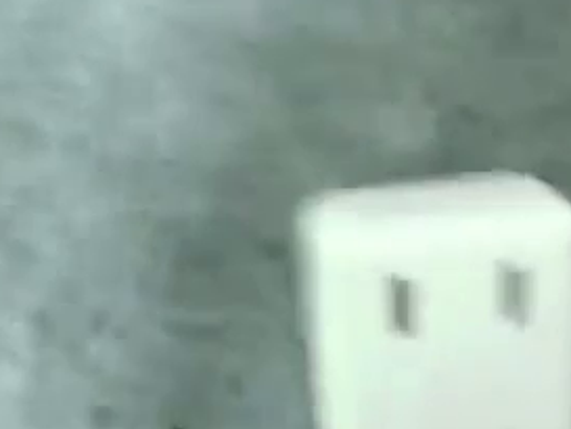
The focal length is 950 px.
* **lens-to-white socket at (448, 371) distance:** 9.6 cm
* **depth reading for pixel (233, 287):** 11.0 cm
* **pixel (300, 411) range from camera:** 11.5 cm
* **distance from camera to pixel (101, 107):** 10.4 cm
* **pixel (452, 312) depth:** 9.4 cm
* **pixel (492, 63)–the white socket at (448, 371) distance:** 3.4 cm
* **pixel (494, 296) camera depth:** 9.4 cm
